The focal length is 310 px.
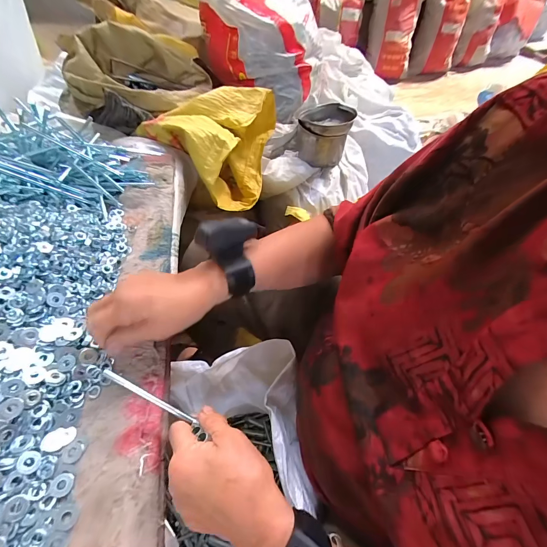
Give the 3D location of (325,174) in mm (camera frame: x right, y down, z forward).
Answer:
(143, -273, 848)

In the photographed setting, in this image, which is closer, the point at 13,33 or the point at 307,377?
the point at 307,377

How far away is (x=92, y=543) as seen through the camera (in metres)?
0.265

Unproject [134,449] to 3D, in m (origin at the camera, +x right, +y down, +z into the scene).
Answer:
(-0.135, 0.172, 0.301)

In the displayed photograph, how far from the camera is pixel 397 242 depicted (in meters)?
0.275

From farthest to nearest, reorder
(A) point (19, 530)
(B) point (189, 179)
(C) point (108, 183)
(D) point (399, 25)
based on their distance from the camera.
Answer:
(D) point (399, 25), (B) point (189, 179), (C) point (108, 183), (A) point (19, 530)

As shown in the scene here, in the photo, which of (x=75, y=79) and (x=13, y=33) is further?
(x=13, y=33)

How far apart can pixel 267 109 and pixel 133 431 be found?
690 millimetres

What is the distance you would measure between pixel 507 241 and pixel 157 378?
34.1cm

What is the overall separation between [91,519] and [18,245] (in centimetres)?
31.1

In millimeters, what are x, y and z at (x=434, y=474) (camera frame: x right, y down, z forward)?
(107, 134, 205)

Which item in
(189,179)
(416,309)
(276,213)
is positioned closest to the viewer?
(416,309)

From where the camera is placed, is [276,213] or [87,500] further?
[276,213]

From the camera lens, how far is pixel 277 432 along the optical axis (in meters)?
0.395

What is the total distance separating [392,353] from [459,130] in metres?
0.180

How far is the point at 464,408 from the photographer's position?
19.2 centimetres

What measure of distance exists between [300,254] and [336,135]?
0.524m

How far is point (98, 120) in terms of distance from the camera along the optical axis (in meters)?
0.623

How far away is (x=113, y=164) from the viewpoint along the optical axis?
53.1 cm

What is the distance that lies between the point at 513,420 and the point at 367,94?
130.9 centimetres

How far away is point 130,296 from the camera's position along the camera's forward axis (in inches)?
11.97

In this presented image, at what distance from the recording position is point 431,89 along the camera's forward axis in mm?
2207

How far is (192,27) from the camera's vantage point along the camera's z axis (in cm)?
88.3
